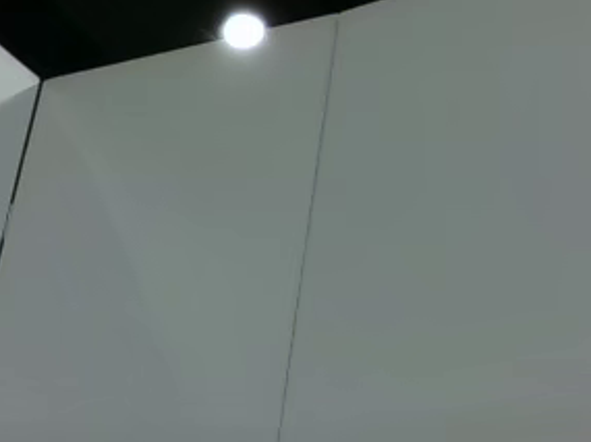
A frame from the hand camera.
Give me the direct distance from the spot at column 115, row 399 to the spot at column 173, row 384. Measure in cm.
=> about 6.8 cm
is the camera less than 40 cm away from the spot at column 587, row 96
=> no
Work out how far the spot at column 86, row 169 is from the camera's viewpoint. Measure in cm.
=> about 138.0 cm
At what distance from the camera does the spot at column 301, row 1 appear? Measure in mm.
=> about 3733 mm
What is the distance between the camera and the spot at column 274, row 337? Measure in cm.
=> about 114.9 cm
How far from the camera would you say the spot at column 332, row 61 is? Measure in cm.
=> about 126.7 cm
